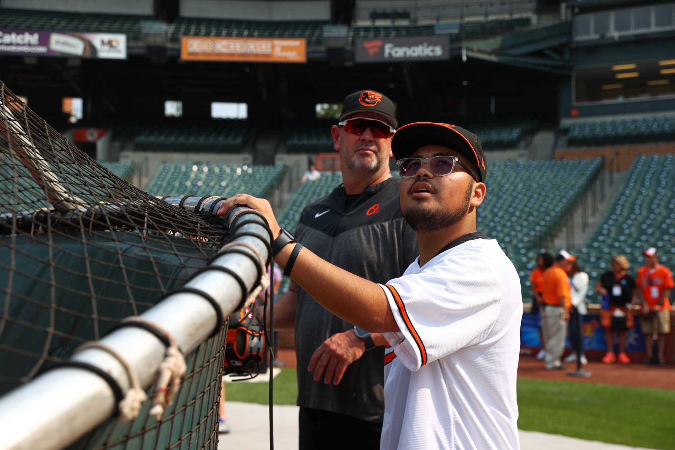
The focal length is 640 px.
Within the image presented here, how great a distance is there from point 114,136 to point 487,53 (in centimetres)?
1478

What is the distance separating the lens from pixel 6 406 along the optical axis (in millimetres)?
749

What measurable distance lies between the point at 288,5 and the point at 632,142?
603 inches

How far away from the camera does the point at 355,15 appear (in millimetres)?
27828

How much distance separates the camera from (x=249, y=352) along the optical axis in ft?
6.96

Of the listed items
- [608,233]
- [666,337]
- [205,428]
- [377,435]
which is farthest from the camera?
[608,233]

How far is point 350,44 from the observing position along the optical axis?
925 inches

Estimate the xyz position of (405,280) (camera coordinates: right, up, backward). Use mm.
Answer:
(179, -146, -1680)

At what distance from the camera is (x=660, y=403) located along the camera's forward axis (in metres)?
6.77

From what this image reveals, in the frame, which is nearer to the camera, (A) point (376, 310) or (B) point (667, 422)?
(A) point (376, 310)

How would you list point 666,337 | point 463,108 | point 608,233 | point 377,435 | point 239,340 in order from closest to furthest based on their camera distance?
point 239,340 → point 377,435 → point 666,337 → point 608,233 → point 463,108

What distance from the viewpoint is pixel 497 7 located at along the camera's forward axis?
2620cm

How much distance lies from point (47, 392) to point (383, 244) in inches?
76.5

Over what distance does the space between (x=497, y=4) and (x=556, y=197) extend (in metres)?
12.9

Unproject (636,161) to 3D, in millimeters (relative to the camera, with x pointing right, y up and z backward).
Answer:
(8779, 1867, -18641)

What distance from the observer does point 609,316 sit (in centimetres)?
988

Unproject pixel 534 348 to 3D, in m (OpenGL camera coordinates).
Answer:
(3.26, -2.04, -10.51)

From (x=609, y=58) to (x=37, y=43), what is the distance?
20497 mm

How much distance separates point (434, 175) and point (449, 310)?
0.41m

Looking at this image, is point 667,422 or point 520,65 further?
point 520,65

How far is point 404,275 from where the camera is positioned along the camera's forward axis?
1840 millimetres

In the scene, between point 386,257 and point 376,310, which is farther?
point 386,257

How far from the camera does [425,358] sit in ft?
5.26
